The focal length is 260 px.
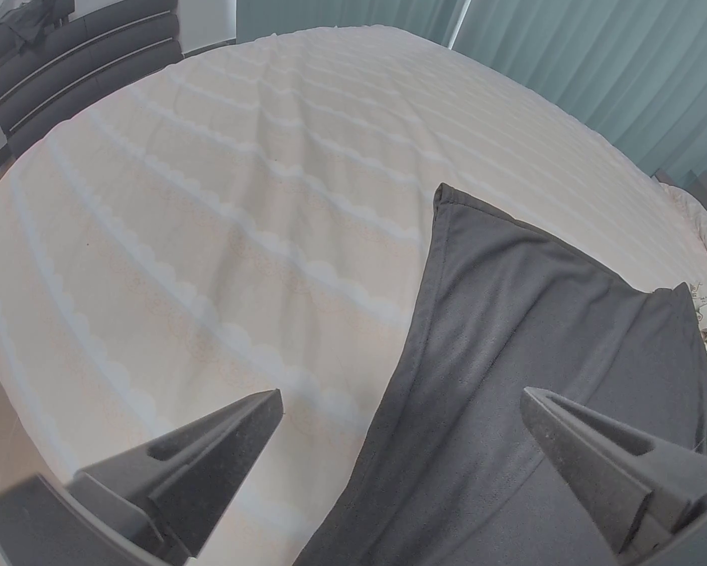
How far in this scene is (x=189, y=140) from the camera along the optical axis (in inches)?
10.42

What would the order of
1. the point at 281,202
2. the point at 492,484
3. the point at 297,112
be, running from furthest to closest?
the point at 297,112
the point at 281,202
the point at 492,484

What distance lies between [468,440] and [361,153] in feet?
0.991

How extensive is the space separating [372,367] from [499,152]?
15.73 inches

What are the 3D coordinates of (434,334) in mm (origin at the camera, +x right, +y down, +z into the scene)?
(57, 38, 181)

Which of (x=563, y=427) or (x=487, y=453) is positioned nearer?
(x=563, y=427)

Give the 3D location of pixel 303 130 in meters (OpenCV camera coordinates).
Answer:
(-0.067, -0.185, 0.293)

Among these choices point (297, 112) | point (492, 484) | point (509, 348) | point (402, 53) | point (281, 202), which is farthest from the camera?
point (402, 53)

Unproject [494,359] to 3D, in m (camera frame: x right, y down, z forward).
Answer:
(0.108, 0.061, 0.181)

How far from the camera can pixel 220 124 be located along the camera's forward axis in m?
0.286

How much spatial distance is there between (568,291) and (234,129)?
0.435 m

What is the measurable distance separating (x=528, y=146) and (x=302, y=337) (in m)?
0.541

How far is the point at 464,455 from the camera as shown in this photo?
14.4cm

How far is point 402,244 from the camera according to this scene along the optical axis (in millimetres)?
229

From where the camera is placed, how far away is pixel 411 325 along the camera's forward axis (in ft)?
0.611

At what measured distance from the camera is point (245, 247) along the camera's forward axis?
206mm

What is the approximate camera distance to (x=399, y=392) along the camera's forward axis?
15.9 cm

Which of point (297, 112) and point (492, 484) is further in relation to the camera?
point (297, 112)

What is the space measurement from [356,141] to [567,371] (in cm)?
34.2

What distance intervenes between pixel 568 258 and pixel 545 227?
54 millimetres

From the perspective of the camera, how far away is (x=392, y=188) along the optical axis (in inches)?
10.46

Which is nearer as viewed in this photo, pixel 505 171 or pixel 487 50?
pixel 505 171

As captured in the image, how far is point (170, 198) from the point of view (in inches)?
8.70
